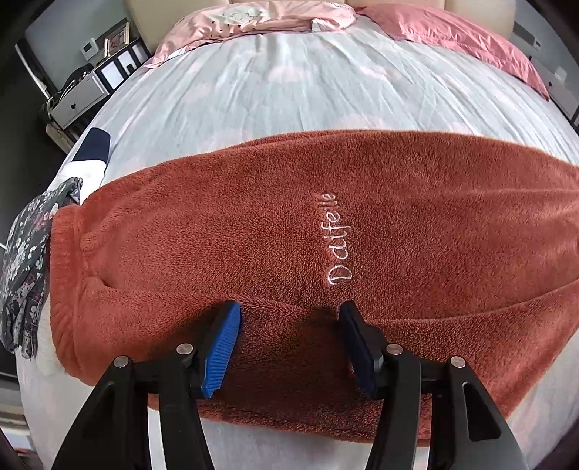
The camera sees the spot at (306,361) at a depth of 100 millimetres.
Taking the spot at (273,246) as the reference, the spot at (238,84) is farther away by 160 millimetres.
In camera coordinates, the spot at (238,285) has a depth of 124 millimetres.
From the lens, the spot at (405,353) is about 68 millimetres away.
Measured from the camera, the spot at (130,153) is 263 millimetres away.
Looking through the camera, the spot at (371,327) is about 87 millimetres away.
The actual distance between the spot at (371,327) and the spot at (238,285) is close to 75 millimetres.
